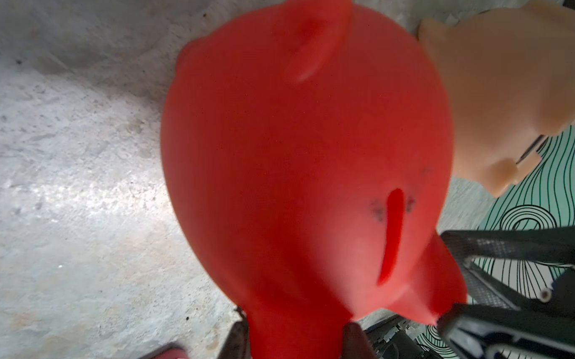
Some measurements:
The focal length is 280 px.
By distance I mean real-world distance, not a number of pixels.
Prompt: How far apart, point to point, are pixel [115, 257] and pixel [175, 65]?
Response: Estimated: 9.8 centimetres.

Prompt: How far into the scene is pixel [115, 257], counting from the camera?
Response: 14.8 centimetres or so.

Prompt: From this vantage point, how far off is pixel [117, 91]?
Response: That's 11.5 centimetres.

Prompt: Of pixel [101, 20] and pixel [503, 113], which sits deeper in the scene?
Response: It would be pixel [503, 113].

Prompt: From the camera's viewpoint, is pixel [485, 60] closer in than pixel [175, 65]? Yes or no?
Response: No

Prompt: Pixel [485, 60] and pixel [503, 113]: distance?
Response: I get 3.4 centimetres.

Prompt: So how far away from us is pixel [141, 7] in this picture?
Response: 10.7 centimetres from the camera.

